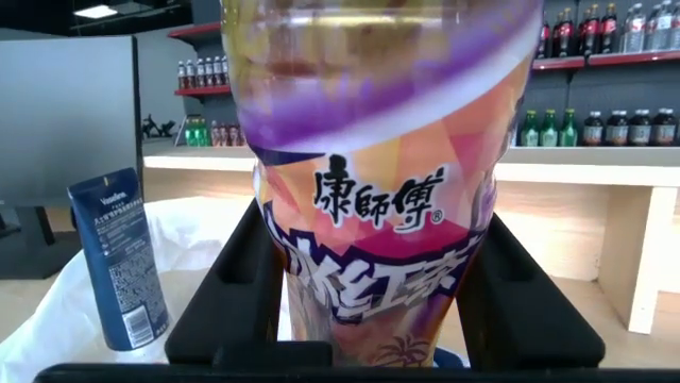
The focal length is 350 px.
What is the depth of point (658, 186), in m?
0.346
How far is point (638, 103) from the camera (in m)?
1.478
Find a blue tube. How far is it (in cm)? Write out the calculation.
Pixel: (118, 261)
Edges: (101, 176), (142, 346)
Size in the image = √((142 - 101)² + (346 - 176)²) = 175 px
Physical size ≈ 17.5 cm
Depth = focal length × physical size / size in the image = 350 × 17.5 / 175 = 35.0 cm
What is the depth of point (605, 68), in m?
1.531
